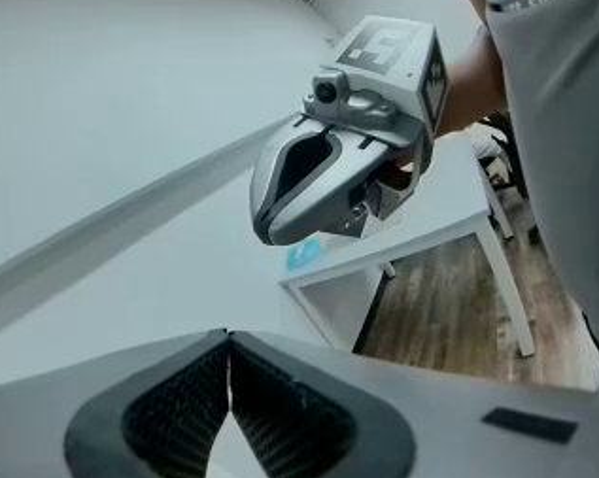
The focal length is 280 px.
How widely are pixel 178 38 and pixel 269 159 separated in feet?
5.564

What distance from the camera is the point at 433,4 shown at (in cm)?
277.7

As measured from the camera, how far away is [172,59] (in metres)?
1.231

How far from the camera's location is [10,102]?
59.0cm

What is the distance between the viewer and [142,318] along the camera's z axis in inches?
37.11

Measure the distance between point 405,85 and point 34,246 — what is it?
971mm

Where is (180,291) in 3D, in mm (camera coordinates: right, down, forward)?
(-464, 225, 1081)

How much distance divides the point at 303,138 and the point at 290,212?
75 mm

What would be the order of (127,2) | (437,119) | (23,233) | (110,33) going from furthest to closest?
(127,2) > (110,33) > (23,233) > (437,119)

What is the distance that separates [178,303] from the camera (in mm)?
1063

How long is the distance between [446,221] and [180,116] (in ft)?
3.873

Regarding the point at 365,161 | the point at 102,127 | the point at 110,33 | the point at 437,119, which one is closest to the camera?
the point at 365,161

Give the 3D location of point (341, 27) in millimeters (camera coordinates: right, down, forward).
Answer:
(736, -2937, 3434)

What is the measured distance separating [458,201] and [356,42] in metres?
0.949

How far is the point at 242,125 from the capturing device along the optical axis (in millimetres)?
1441

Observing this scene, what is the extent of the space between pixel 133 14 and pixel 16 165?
1.211 metres

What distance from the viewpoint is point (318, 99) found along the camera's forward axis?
226 mm

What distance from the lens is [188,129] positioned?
3.814 ft

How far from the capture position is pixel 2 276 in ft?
2.024

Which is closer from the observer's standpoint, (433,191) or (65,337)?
(65,337)

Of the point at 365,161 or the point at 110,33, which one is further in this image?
the point at 110,33

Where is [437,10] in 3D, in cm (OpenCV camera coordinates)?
(187.1, -266.5, 280.1)

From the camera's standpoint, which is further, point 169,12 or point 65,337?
point 169,12
